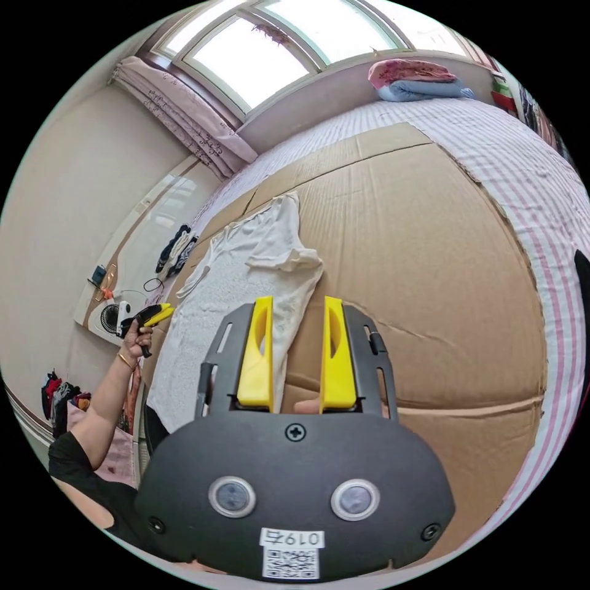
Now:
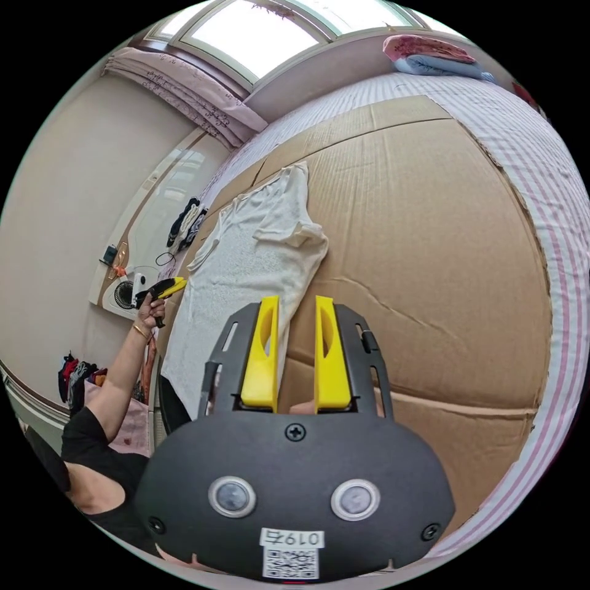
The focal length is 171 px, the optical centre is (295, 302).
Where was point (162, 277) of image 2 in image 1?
[149, 303]
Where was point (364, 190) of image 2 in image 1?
[353, 216]
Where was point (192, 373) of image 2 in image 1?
[180, 403]
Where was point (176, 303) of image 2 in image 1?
[164, 331]
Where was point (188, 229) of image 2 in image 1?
[178, 256]
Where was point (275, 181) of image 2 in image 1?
[266, 210]
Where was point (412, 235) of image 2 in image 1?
[401, 254]
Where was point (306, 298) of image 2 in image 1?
[303, 323]
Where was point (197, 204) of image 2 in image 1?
[188, 231]
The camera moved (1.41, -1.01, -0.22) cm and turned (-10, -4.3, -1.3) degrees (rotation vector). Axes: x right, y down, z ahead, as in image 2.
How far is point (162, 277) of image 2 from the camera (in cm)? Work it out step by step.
Match in image 1: (149, 303)
Lens distortion: too large to triangulate
Estimated depth ≈ 137.5 cm
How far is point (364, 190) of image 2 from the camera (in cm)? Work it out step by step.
Match in image 1: (353, 216)
Lens distortion: too large to triangulate
Estimated depth ≈ 27.7 cm
